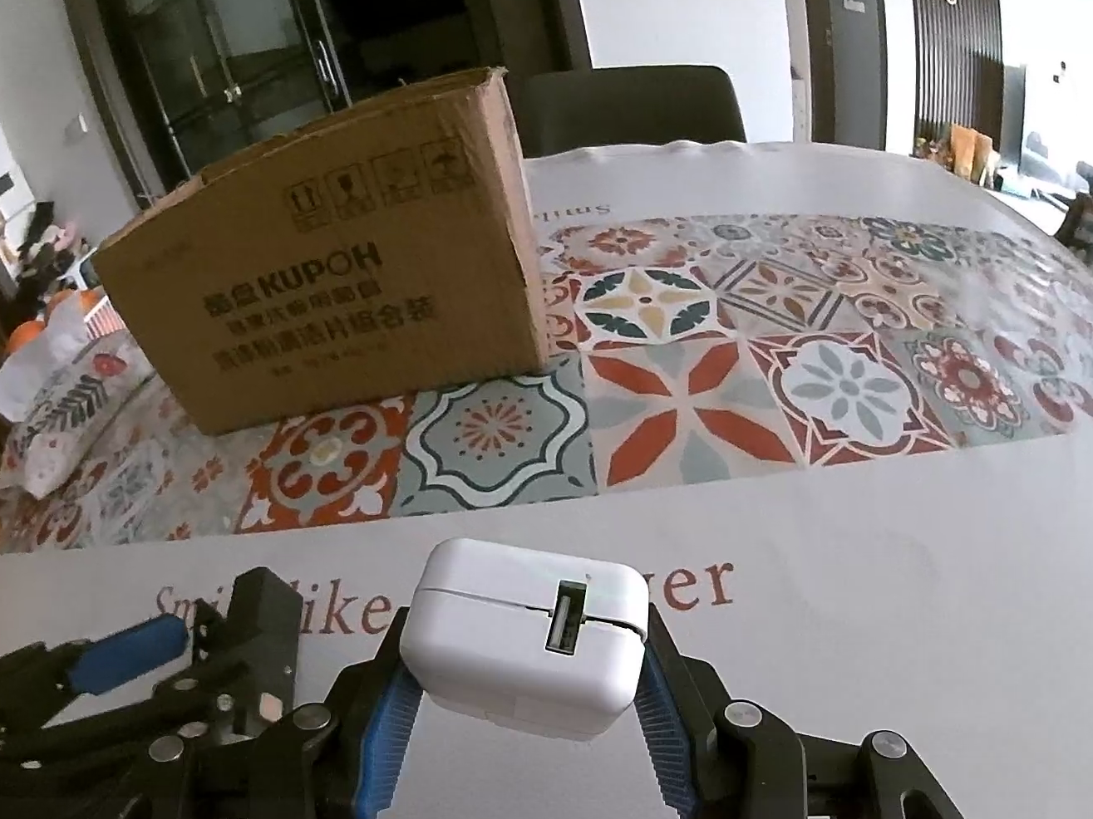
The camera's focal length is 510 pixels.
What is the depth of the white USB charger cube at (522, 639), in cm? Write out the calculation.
True span ≈ 4.1 cm
Edges: (407, 620), (642, 659)
Apparent span = sqrt((642 - 407)^2 + (659 - 620)^2) = 238 px
Depth = focal length * true span / apparent span = 510 * 4.1 / 238 = 8.8 cm
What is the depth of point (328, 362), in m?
0.250
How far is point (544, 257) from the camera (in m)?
0.355
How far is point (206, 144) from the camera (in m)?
1.191
